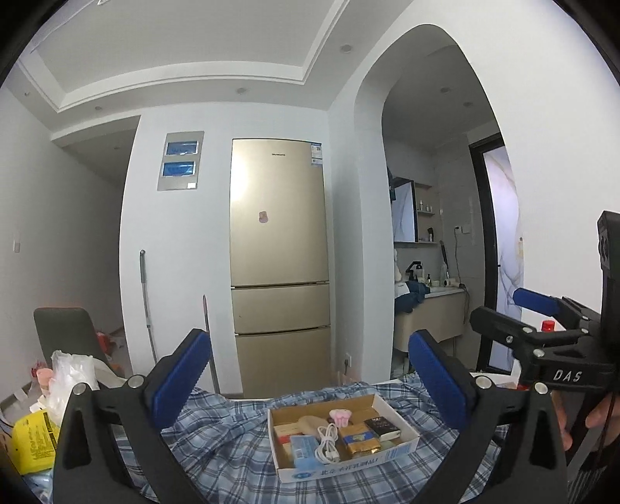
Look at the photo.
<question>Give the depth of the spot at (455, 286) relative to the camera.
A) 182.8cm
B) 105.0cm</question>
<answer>A</answer>
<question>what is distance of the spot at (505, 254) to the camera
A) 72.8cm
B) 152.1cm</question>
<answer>B</answer>
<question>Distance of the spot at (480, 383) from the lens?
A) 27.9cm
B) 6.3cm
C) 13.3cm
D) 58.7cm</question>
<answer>B</answer>
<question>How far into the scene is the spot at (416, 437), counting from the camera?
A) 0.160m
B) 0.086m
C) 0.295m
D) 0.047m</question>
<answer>C</answer>
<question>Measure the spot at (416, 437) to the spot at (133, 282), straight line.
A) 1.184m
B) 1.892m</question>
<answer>B</answer>
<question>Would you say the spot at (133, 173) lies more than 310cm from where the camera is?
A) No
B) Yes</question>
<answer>A</answer>
